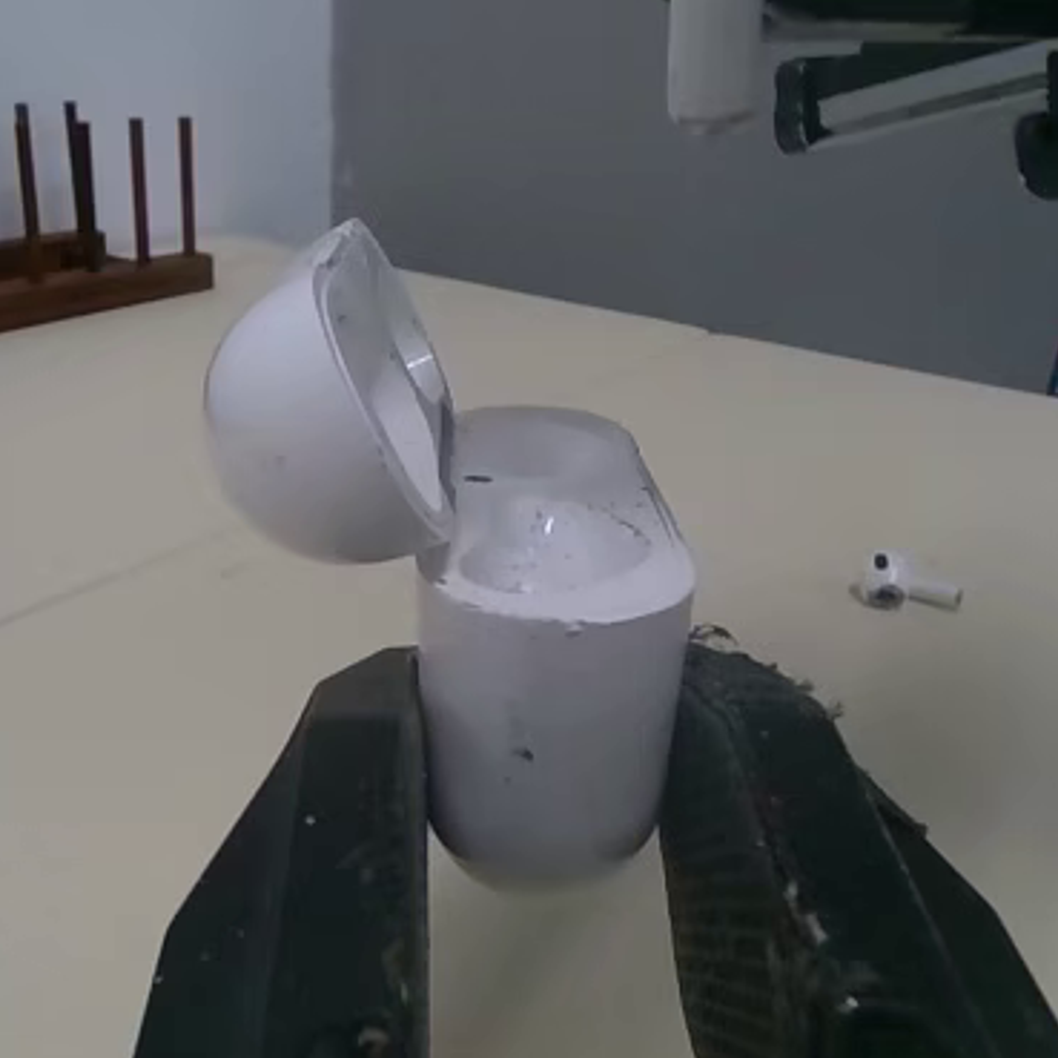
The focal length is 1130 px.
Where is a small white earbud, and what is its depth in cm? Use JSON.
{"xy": [893, 580], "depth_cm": 32.7}
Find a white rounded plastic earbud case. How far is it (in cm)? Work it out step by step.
Pixel: (537, 523)
Edge pixels: (299, 255), (653, 828)
Span in the image = √((653 − 299)² + (828 − 255)²) = 674 px
Physical span ≈ 5.1 cm
Distance = focal length × physical span ÷ span in the image = 1130 × 5.1 ÷ 674 = 8.6 cm
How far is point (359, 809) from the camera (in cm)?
7.1
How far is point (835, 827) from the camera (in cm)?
6.9
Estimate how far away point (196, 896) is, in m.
0.07
